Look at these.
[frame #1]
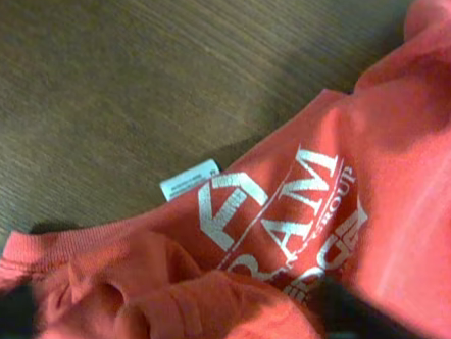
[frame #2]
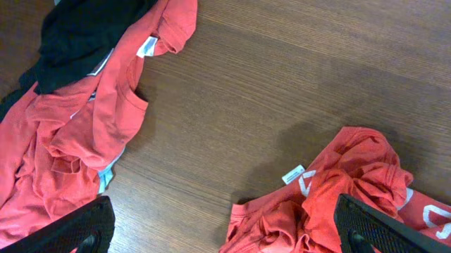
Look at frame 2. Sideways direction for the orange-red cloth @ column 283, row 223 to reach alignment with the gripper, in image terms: left.
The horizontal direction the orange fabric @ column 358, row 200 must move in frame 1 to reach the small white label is left.
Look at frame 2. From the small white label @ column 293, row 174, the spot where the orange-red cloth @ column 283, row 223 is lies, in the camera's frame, 2.9 centimetres left, 4.7 centimetres down and 5.6 centimetres back.
